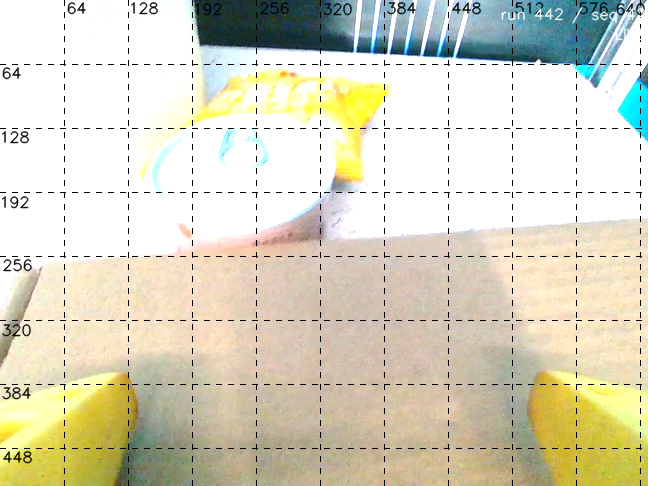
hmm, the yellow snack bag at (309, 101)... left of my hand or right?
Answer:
Left
